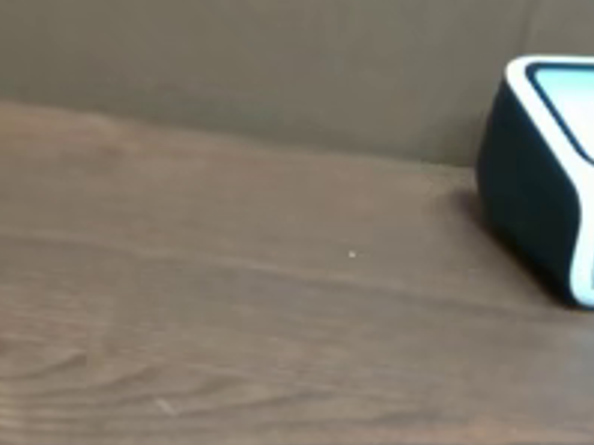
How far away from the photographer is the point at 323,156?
24.19 inches

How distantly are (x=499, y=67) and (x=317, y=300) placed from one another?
224 millimetres

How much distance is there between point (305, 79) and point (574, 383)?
25.4 centimetres

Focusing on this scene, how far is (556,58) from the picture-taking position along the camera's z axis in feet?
1.84

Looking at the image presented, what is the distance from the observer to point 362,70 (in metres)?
0.61

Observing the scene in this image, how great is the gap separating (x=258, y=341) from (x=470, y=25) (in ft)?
0.88

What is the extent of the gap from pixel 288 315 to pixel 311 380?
0.05 meters

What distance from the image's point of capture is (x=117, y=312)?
1.391ft

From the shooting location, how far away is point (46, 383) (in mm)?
372

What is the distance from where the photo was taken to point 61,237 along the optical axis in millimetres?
470

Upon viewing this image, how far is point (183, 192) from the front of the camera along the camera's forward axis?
0.54 meters

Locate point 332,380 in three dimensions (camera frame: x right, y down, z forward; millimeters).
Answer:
(13, 66, 415)

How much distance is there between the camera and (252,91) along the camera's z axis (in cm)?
61.7

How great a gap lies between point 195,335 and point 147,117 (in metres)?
0.23

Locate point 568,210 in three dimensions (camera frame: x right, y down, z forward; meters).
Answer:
(0.124, -0.005, 0.496)

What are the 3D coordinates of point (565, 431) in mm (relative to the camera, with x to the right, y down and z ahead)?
(105, 85, 421)

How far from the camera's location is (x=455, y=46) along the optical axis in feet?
2.00
